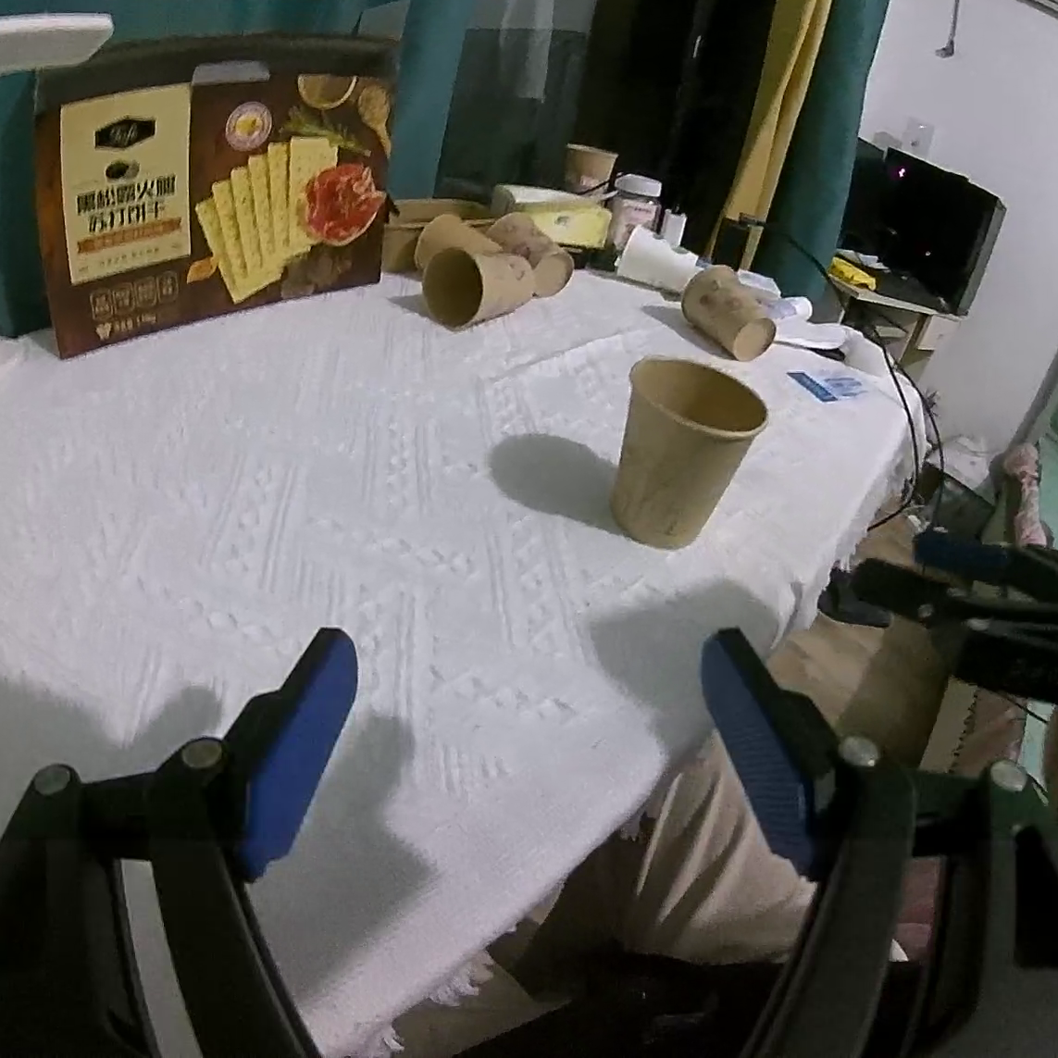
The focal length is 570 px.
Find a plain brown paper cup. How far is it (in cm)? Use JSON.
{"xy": [715, 433], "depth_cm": 25.0}
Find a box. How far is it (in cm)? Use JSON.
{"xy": [206, 178], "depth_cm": 37.2}
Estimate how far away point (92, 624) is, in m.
0.199
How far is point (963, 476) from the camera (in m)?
1.683
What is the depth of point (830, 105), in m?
0.882
